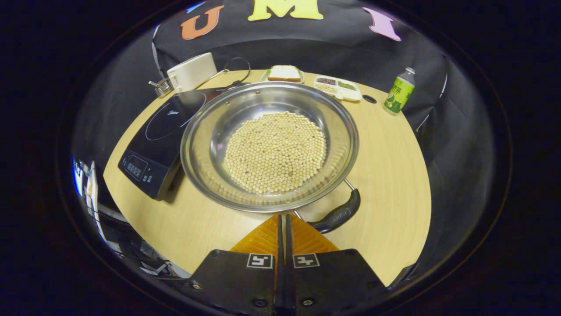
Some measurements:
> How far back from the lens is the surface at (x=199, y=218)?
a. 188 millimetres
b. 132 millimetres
a
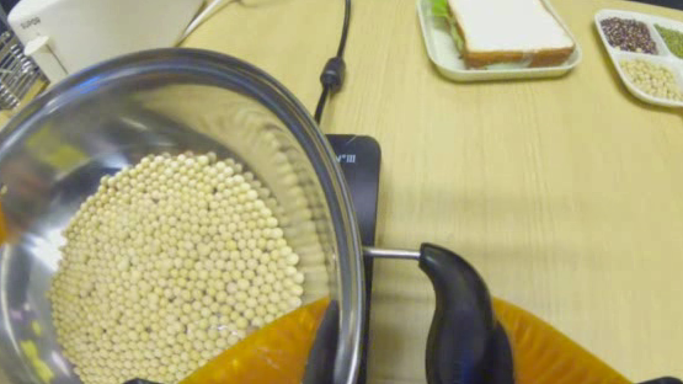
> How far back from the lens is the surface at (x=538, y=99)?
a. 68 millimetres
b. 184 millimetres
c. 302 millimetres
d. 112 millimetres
c
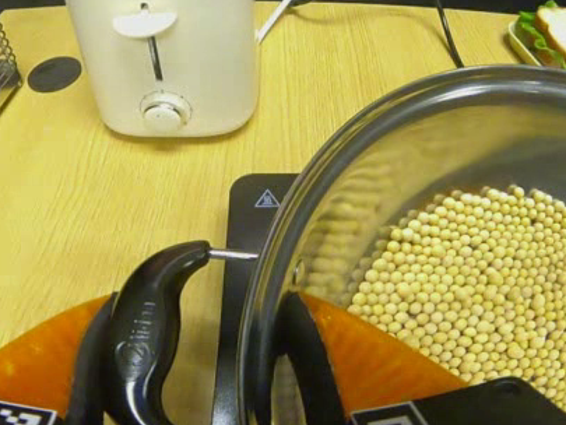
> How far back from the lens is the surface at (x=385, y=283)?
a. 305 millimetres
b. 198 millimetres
b
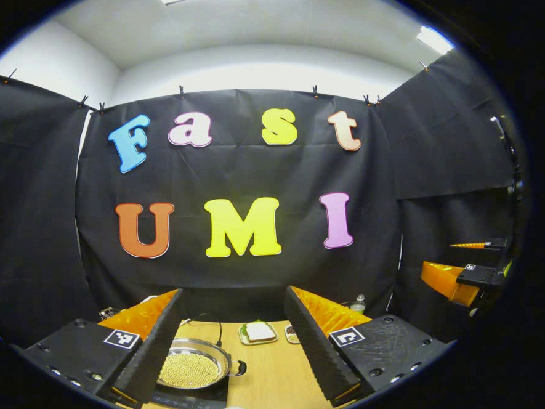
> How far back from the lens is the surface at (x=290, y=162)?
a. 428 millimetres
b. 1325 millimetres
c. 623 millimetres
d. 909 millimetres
d
